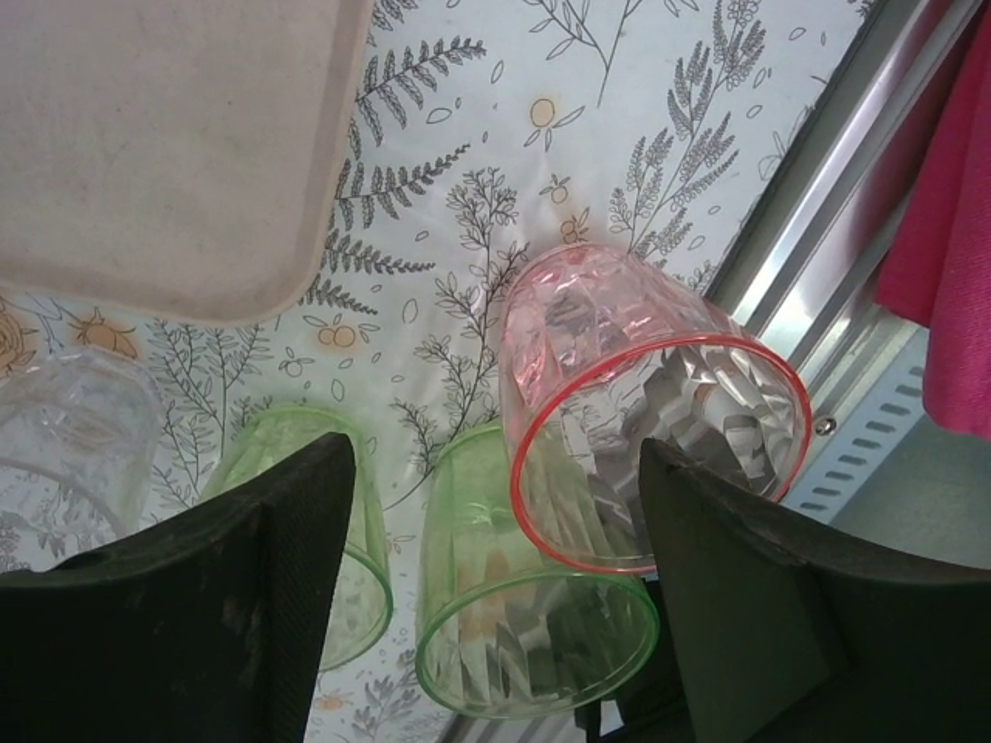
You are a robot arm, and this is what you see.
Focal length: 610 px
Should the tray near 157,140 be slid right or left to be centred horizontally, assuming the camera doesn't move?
right
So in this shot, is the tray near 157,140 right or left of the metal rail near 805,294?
left
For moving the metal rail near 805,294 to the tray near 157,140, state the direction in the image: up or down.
up
